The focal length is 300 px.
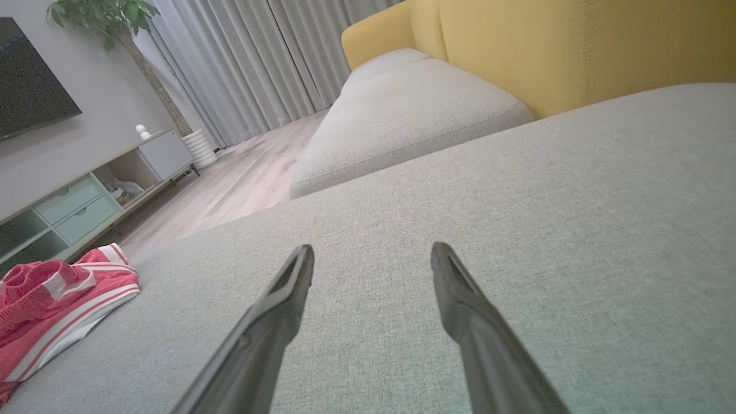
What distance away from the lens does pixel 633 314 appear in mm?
148

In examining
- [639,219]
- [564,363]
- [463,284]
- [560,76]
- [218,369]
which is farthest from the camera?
[560,76]

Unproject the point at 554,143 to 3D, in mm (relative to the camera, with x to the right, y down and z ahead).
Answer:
(202, -69, 323)

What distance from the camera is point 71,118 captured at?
2239 mm

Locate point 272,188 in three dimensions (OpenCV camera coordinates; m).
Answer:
(-0.577, -0.110, 1.815)

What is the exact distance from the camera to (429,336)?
0.176 m

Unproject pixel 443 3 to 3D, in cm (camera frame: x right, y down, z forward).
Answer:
(31.3, -83.8, 126.9)

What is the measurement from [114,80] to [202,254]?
3.333 meters

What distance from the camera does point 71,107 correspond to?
7.151 feet

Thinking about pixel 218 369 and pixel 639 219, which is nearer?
pixel 218 369

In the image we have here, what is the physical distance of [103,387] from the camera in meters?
0.243

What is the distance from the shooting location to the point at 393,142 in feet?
2.078

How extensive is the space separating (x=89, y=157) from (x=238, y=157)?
3.820 ft

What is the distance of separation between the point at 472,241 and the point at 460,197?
67 millimetres

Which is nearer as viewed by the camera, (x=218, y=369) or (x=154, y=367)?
(x=218, y=369)

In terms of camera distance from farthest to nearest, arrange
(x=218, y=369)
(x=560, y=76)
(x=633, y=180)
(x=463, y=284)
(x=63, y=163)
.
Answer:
(x=63, y=163), (x=560, y=76), (x=633, y=180), (x=463, y=284), (x=218, y=369)

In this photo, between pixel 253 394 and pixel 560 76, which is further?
pixel 560 76

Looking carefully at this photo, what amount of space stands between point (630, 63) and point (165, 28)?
4.261 meters

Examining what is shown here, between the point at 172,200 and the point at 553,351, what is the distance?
2.958 meters

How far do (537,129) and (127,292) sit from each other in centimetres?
55.5

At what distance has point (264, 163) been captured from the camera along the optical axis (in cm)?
243.5

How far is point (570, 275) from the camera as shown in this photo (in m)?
0.178

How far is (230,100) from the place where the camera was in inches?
143.86
